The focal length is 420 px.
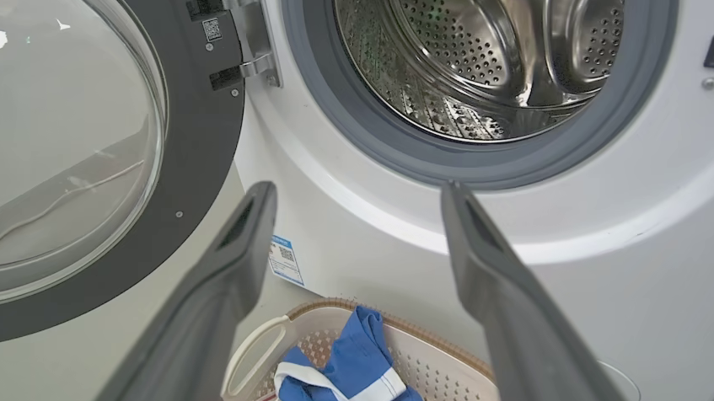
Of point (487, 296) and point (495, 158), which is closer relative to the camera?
point (487, 296)

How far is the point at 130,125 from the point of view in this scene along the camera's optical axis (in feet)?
1.307

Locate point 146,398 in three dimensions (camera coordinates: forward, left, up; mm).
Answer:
(62, 31, -29)

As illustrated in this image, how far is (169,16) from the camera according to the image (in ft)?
1.229

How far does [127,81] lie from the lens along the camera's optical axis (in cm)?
37.7

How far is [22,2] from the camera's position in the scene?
0.307 m

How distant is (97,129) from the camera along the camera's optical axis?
385 mm

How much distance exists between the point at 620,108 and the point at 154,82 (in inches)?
16.08

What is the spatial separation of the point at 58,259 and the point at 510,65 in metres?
0.705

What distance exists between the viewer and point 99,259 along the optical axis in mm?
439

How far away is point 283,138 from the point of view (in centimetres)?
53.2

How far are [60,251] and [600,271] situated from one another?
1.731ft

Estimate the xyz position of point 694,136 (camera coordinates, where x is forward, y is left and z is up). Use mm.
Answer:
(302, -249, 48)

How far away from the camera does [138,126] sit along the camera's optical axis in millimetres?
403

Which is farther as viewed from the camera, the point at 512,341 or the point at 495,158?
the point at 495,158

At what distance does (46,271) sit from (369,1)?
0.621 m

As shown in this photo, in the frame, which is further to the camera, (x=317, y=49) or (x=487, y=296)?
(x=317, y=49)

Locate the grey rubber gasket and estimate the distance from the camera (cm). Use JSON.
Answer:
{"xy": [312, 40], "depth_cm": 43.9}

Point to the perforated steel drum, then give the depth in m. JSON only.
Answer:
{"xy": [488, 14], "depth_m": 0.678}
